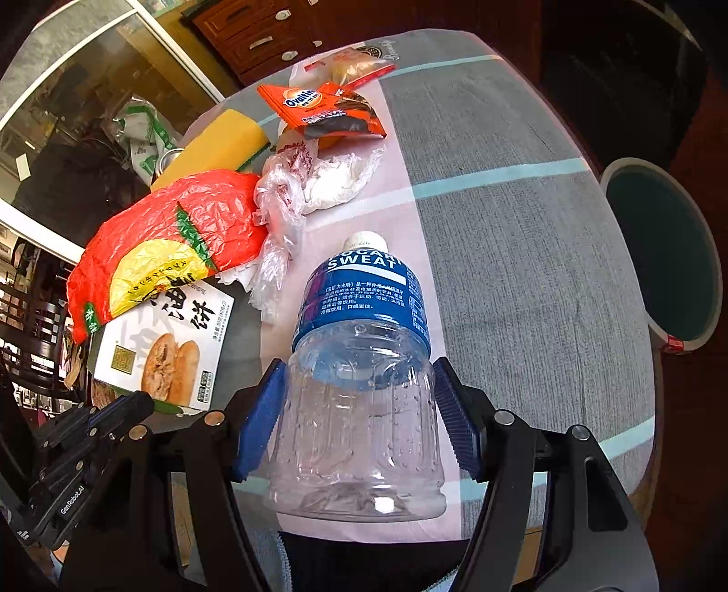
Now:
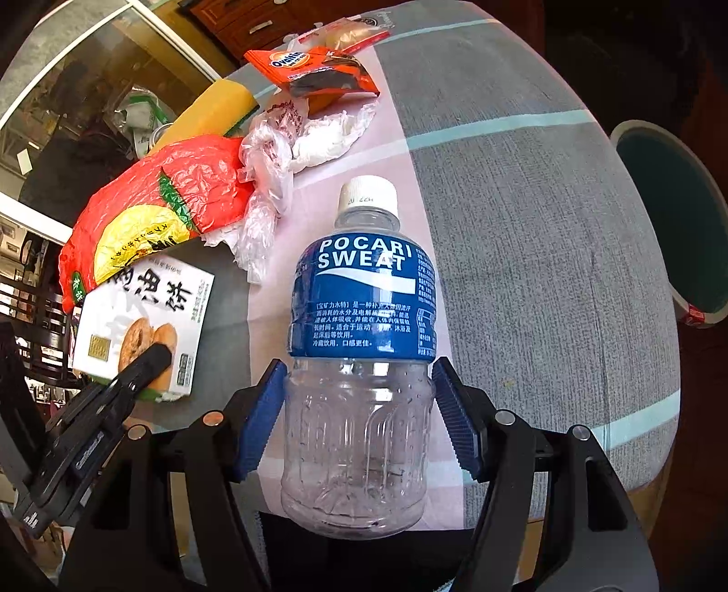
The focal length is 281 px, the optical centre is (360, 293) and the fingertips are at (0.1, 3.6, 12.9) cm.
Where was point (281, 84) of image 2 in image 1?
[295, 126]
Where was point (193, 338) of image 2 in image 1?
[214, 357]
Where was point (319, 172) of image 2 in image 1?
[329, 216]
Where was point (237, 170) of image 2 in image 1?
[253, 213]
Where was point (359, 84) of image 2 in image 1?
[368, 127]
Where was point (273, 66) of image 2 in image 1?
[287, 106]
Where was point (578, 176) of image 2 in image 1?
[570, 228]
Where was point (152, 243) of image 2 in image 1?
[171, 279]
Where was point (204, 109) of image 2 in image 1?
[218, 144]
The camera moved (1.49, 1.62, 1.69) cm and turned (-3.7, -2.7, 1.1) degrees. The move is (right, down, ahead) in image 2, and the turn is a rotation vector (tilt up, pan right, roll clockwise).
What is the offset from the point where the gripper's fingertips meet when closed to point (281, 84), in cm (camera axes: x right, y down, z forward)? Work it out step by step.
Match in image 1: (295, 126)
Lens distortion: too large to triangulate
Depth by eye ≈ 15.1 cm
Right of the camera ≈ -5.6 cm
Down from the camera ≈ -14.7 cm
From the fingertips = (right, down, depth) - fingertips = (-5.6, -14.7, 15.1) - (0.1, 3.6, 12.9) = (-5.7, -18.3, 2.2) cm
If I closed now, would that point be between the fingertips? no
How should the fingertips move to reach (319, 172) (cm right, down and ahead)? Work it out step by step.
Match in image 1: (329, 216)
Lens distortion: too large to triangulate
Depth by eye ≈ 20.2 cm
Right of the camera ≈ -3.2 cm
Down from the camera ≈ -9.4 cm
From the fingertips = (right, down, depth) - fingertips = (-3.2, -9.4, 20.2) - (0.1, 3.6, 12.9) = (-3.3, -13.0, 7.3) cm
If I closed now, would that point be between the fingertips? no
